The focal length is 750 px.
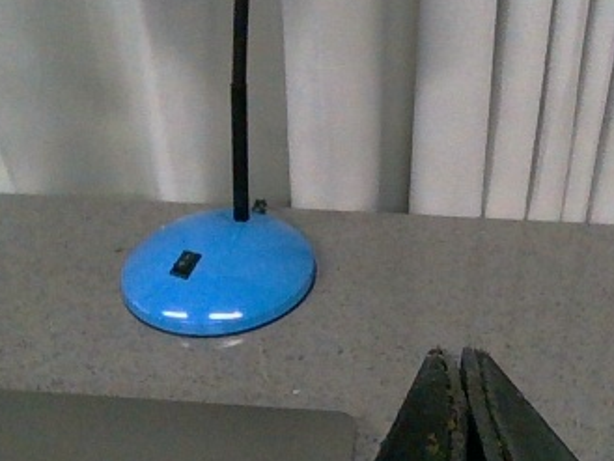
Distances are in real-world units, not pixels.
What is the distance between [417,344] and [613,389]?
12.6 cm

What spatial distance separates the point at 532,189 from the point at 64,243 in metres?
0.383

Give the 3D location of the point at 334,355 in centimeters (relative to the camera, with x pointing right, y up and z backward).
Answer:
(1.9, -8.1, -48.6)

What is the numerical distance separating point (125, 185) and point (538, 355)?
0.412m

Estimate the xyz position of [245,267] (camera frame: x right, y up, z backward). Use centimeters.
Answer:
(-4.2, -2.6, -53.3)

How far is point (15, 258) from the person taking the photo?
599 millimetres

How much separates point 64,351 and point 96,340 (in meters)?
0.021

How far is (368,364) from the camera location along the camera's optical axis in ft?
1.561

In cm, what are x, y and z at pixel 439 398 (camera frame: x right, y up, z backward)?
(1.5, -1.9, -8.5)

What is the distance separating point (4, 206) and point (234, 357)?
298 mm

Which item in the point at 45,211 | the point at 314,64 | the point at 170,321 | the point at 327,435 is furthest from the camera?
the point at 45,211

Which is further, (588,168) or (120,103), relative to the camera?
(120,103)

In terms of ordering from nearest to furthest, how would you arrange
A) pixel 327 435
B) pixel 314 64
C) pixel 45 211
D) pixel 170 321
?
pixel 327 435, pixel 170 321, pixel 314 64, pixel 45 211

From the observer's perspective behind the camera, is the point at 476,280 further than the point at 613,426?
Yes

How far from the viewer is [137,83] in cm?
61.7

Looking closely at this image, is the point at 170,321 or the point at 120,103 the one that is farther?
the point at 120,103

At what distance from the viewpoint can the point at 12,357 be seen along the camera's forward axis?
0.500 meters

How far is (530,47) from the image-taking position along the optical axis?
20.57 inches

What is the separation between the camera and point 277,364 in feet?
1.577

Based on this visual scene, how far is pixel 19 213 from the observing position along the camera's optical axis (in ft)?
2.149

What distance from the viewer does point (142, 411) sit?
443mm

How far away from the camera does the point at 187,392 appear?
0.465 metres

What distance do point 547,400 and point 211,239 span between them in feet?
0.858
